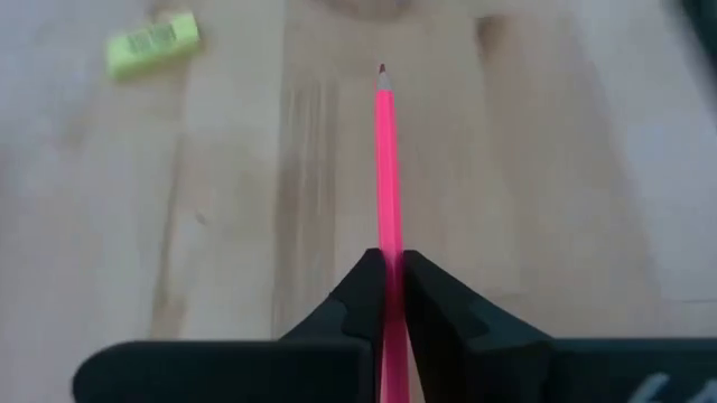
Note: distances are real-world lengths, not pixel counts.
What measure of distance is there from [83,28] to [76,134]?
0.067m

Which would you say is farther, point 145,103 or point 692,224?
point 145,103

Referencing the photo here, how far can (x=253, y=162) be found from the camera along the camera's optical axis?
0.153 m

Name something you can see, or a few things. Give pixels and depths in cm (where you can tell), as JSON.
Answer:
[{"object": "small yellow-green eraser", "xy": [154, 44], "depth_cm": 17.3}, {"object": "thin pink pencil", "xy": [388, 168]}]

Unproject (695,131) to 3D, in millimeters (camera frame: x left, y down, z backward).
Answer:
(-132, -29, -142)

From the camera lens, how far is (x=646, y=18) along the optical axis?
0.162 m

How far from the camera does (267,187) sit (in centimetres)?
14.9

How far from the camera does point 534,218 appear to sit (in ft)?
0.442

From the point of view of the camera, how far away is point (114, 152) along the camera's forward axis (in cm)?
16.1

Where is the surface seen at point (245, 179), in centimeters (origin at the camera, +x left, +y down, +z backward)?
(4.8, -1.1, -15.1)

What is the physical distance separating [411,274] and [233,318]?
0.248 ft

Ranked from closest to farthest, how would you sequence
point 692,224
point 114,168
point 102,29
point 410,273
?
point 410,273
point 692,224
point 114,168
point 102,29

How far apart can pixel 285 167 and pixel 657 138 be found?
149mm

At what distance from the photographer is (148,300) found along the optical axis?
0.446 ft

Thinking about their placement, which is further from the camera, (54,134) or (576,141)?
(54,134)

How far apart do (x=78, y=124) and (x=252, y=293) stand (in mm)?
121

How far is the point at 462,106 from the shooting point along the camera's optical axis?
15.5 cm

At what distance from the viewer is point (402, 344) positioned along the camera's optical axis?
0.287 feet
